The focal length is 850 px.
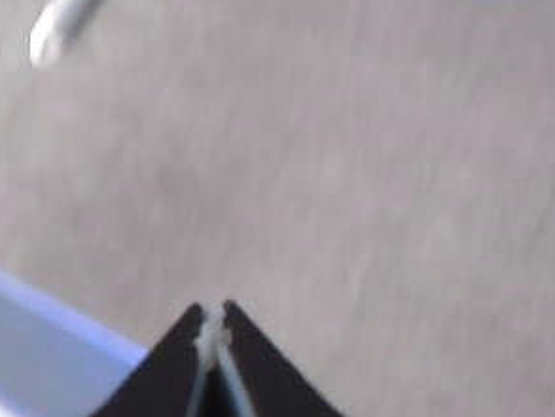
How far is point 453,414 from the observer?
1.087ft

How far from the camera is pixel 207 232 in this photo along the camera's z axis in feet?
1.284

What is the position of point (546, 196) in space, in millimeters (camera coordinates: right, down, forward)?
(105, -5, 346)

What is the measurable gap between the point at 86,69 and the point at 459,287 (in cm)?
22.8

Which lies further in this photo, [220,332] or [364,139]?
[364,139]

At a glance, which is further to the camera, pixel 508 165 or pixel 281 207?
pixel 281 207

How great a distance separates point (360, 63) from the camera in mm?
394

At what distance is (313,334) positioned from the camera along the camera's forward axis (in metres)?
0.359

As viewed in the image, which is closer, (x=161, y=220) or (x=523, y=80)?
(x=523, y=80)

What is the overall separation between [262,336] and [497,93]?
27.3cm

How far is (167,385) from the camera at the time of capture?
102 mm

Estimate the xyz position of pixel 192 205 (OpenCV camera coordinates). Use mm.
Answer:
(-40, -1, 399)

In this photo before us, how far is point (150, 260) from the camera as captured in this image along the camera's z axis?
15.61 inches

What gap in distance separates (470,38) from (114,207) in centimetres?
18.4

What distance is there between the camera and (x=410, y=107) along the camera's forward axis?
0.379 meters

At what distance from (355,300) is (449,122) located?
0.087 meters

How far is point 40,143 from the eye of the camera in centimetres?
44.2

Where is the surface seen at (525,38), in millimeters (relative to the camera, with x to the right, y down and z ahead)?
(106, -73, 372)

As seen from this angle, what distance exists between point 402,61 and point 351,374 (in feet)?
0.461

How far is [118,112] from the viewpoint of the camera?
432mm

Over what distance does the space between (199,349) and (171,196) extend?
29.6 cm

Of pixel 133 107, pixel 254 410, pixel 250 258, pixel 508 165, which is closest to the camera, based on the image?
pixel 254 410

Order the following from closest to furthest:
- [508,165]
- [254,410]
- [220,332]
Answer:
[254,410] → [220,332] → [508,165]
